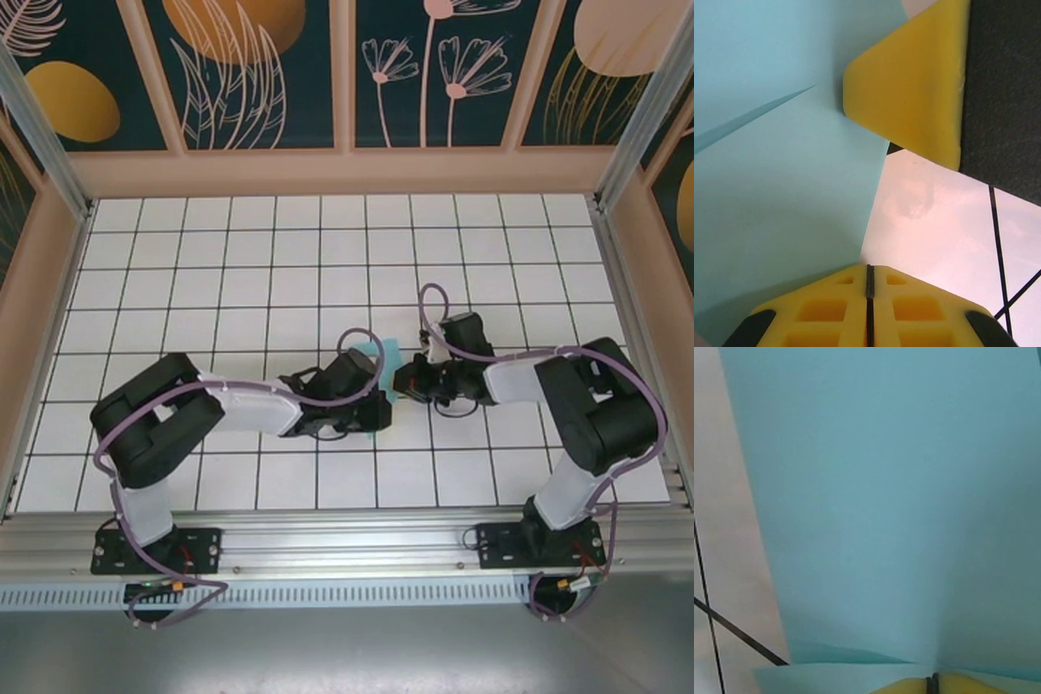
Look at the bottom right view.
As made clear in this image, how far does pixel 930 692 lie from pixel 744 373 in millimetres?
96

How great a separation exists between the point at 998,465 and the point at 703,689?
0.684ft

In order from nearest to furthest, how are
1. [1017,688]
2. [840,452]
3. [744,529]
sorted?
[1017,688]
[840,452]
[744,529]

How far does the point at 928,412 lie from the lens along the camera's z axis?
0.083m

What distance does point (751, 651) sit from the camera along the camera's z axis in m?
0.176

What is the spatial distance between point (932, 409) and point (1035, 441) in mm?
21

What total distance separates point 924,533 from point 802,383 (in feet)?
0.153

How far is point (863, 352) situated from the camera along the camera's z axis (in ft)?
0.308

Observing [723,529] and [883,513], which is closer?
[883,513]

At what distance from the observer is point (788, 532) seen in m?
0.134

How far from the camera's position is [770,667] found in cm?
15.6

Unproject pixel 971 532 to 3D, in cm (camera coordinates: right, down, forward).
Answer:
(1.7, 0.2, 8.0)

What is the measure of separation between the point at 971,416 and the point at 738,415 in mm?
87

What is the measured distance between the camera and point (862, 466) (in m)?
0.101

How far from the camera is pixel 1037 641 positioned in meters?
0.074

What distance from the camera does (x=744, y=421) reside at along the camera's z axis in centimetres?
14.1

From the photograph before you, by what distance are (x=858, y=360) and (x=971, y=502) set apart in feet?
0.119

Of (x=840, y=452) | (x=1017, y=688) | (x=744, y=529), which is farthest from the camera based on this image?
(x=744, y=529)

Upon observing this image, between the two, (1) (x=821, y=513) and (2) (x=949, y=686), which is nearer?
(2) (x=949, y=686)

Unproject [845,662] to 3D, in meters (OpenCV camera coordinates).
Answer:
(-0.005, 0.034, 0.123)

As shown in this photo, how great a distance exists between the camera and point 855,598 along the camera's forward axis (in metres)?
0.113

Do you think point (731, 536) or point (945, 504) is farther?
point (731, 536)

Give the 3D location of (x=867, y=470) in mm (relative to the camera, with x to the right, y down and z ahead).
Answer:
(0, -10, 100)
